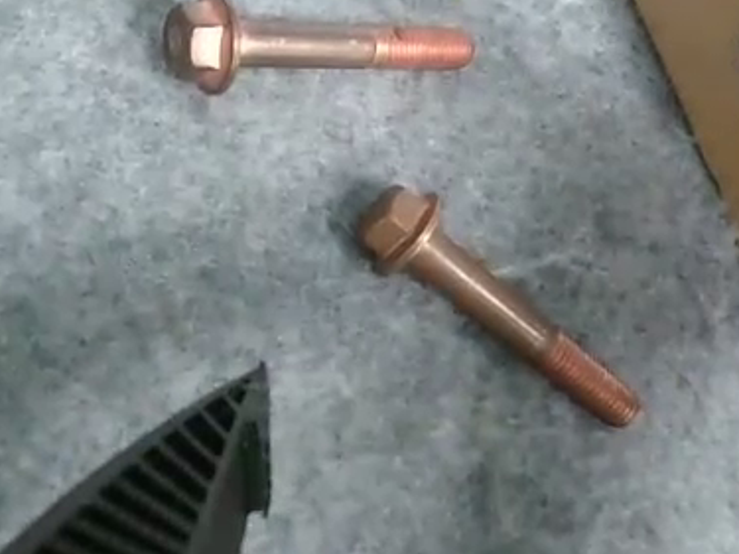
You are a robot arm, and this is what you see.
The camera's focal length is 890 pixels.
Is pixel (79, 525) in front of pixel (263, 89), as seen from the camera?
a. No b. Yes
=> b
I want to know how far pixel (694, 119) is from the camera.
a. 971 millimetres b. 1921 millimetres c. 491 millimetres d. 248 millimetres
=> d
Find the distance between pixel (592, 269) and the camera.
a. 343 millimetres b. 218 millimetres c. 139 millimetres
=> b
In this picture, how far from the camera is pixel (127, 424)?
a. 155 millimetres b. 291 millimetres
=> a
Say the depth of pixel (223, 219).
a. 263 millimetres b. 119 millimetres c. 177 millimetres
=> c
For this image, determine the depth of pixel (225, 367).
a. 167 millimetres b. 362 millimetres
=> a
